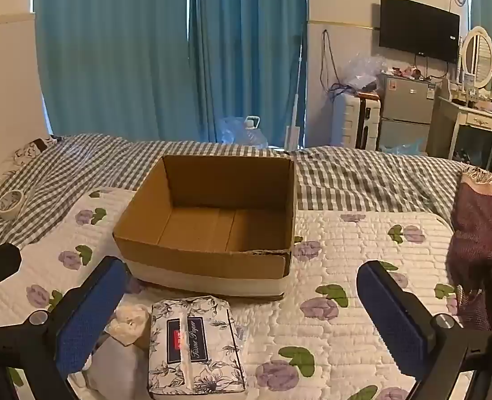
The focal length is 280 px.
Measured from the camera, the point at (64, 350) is 5.7 cm away.
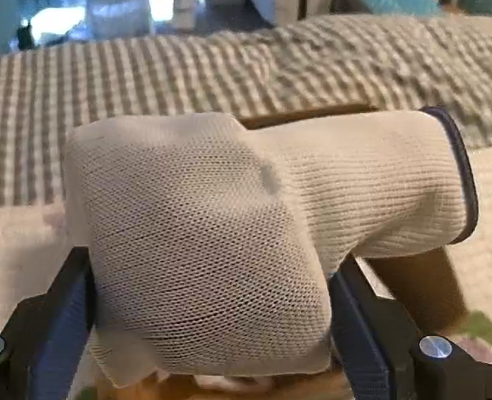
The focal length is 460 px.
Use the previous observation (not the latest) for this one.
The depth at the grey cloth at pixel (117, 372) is 22.1 cm.
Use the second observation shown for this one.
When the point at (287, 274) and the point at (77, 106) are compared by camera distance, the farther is the point at (77, 106).
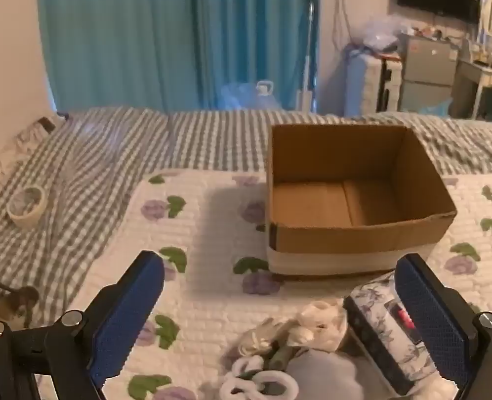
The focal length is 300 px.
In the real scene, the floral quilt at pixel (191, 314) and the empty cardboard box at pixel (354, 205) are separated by 28.4 cm, point to point.
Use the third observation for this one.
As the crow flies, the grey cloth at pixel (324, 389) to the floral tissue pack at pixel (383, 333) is 7.0 cm.
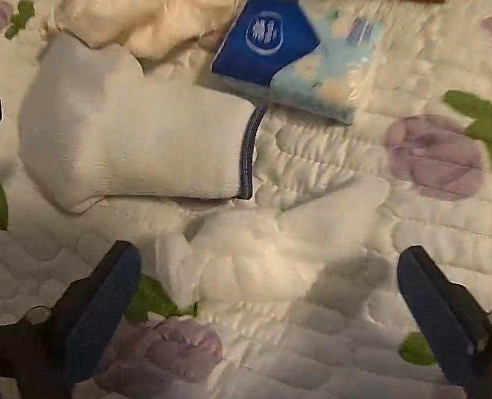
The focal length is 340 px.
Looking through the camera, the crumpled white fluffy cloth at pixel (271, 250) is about 11.4 cm away.
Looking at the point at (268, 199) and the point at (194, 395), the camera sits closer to the point at (194, 395).
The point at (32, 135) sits 12.9 cm from the camera.
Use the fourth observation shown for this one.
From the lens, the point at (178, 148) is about 12.6 cm away.
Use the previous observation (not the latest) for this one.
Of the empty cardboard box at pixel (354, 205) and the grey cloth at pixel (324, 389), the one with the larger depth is the empty cardboard box.
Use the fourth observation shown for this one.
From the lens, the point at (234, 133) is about 12.7 cm away.
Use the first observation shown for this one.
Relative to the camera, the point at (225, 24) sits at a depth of 190.9 cm.
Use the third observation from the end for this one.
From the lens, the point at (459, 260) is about 38.0 cm away.
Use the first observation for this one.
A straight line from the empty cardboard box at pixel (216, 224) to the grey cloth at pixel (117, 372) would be 29.7 cm long.
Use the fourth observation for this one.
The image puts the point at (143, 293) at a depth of 13.0 cm.
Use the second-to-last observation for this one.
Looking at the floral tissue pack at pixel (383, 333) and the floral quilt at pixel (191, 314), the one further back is the floral quilt.
